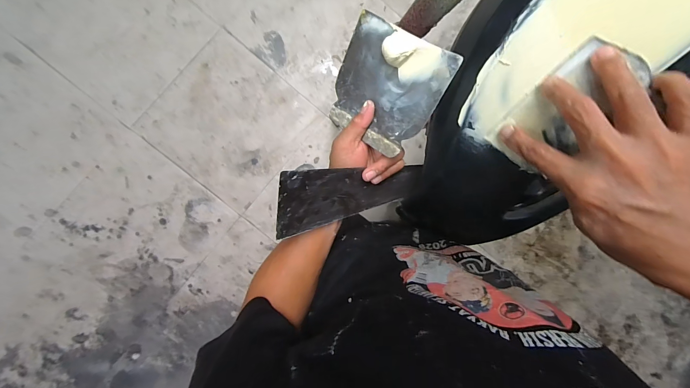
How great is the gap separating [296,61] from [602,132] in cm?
134.6

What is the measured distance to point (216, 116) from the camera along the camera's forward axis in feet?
4.301

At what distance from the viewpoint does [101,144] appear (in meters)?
1.217

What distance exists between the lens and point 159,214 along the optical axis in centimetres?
128.7

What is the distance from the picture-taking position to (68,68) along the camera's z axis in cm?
118.8

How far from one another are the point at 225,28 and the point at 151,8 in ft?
1.007

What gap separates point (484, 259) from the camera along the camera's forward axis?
37.7cm

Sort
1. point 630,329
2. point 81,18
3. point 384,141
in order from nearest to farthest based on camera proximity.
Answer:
point 384,141, point 81,18, point 630,329

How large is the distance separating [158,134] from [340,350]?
53.67 inches

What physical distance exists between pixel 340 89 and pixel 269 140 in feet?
3.525

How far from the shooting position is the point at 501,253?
4.884 ft

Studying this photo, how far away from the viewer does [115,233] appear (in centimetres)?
129.0

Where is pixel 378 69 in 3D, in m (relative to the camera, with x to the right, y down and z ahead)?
(0.035, -0.131, 0.310)

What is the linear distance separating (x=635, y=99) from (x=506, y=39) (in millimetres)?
98

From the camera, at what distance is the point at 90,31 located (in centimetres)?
120.9

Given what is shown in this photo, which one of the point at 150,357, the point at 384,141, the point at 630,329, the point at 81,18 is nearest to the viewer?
the point at 384,141

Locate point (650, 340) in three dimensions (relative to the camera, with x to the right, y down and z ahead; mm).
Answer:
(1583, 761, 1539)

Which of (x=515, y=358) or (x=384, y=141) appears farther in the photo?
(x=384, y=141)

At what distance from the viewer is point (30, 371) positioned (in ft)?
4.601

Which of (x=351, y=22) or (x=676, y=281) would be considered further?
(x=351, y=22)

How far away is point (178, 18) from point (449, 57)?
1456 millimetres

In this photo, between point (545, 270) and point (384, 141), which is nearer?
point (384, 141)

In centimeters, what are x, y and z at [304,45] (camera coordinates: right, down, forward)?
(-18.2, -67.5, 135.1)
